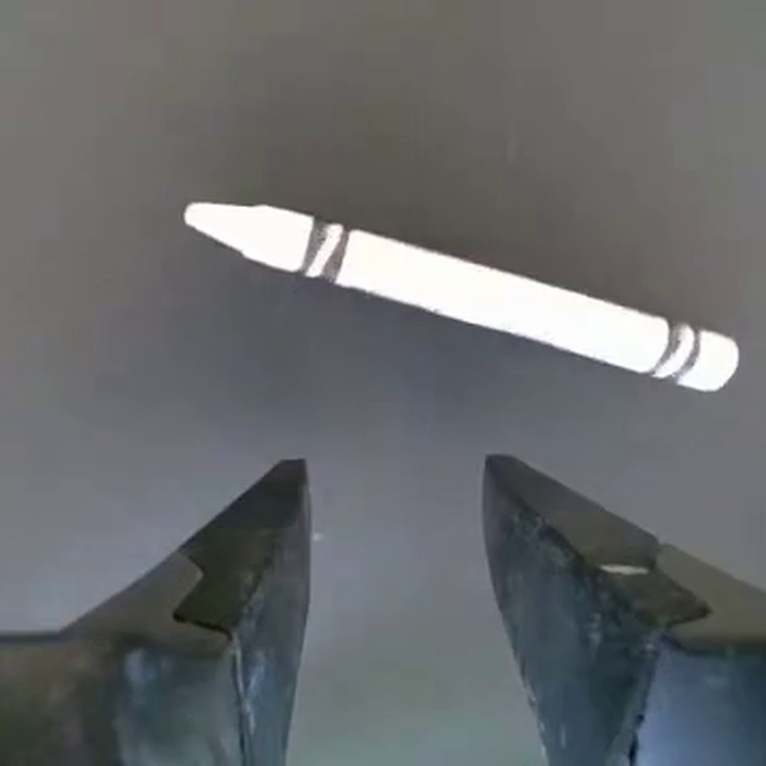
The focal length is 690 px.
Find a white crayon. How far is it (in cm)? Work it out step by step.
Pixel: (460, 296)
Opposite edges: (186, 211), (734, 369)
Size in the image = √((734 − 186)² + (369 − 211)²) = 570 px
Physical size ≈ 9.8 cm
Distance from the camera = focal length × physical size / size in the image = 690 × 9.8 / 570 = 11.9 cm
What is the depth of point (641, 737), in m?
0.059
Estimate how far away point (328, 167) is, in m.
0.109
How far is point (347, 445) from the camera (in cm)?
12.4
